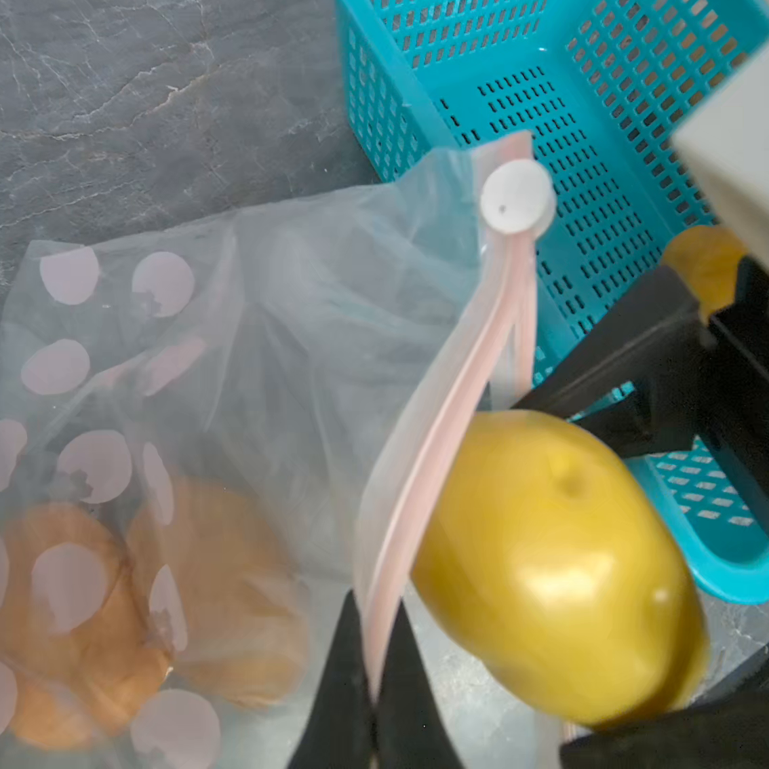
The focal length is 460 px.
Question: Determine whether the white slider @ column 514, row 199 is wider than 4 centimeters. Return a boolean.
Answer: False

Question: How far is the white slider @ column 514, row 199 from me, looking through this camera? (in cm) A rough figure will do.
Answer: 10

